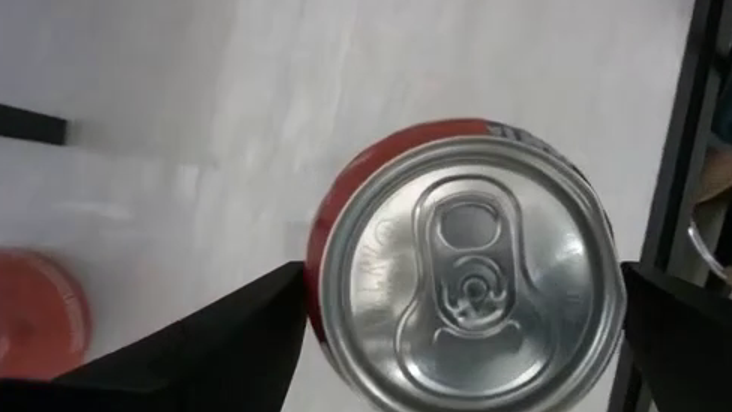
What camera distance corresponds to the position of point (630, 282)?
9.5cm

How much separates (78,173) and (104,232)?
27mm

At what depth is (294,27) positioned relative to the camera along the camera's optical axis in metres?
0.205

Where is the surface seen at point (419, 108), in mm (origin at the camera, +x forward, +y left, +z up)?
(204, -23, 41)

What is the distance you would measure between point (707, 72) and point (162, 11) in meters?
0.235

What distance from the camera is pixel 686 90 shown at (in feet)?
0.651

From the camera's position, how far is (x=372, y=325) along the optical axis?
86 millimetres

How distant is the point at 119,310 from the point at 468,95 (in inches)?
6.75

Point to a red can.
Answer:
(459, 282)

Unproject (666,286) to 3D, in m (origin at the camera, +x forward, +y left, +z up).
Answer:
(0.084, -0.056, -0.015)

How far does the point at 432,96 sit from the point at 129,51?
0.415 ft

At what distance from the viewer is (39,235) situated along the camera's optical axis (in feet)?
0.697

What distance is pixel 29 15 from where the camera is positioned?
0.687 feet

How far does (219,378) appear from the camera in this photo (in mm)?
71

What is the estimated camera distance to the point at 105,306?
21.2 cm
